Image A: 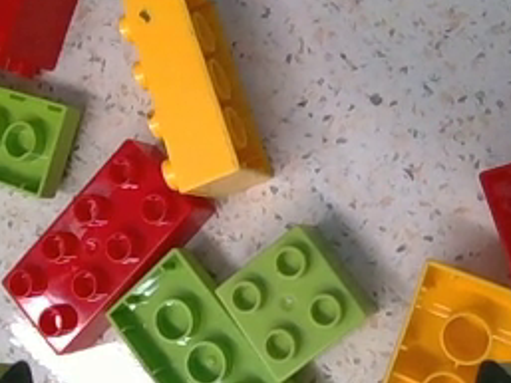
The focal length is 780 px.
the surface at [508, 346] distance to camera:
201mm.
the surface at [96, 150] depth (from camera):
264mm.
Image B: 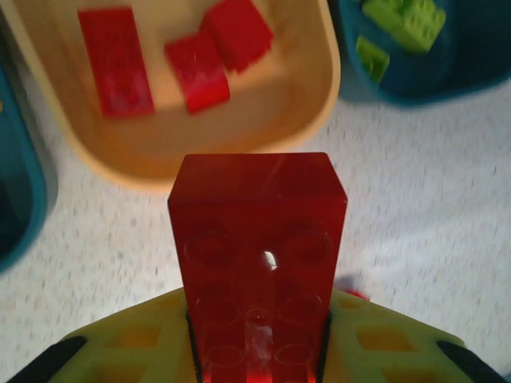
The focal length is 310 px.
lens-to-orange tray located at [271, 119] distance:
243mm.
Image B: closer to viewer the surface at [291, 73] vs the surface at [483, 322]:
The surface at [291, 73].
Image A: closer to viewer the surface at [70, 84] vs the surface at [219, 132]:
The surface at [219, 132].
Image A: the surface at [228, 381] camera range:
236mm.
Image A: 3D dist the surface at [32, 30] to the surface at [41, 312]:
92mm.
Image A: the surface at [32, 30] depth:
254mm.
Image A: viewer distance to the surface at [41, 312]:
243mm.
